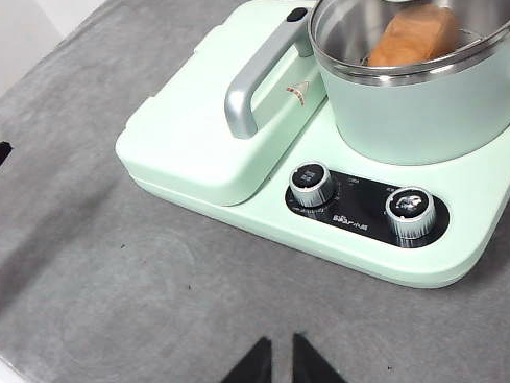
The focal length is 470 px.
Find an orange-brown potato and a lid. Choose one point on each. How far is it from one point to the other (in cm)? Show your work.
Orange-brown potato: at (416, 34), depth: about 33.3 cm
Lid: at (349, 26), depth: about 38.0 cm
Difference in the image plane: about 4.8 cm
Depth difference = 38.0 - 33.3 = 4.7 cm
Total distance = sqrt(difference in the image plane^2 + depth difference^2) = sqrt(4.8^2 + 4.7^2) = 6.7 cm
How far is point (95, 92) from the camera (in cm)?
71.2
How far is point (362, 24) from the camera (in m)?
0.378
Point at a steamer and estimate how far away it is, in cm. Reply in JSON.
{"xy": [428, 106], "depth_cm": 32.7}
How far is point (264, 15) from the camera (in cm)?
51.2
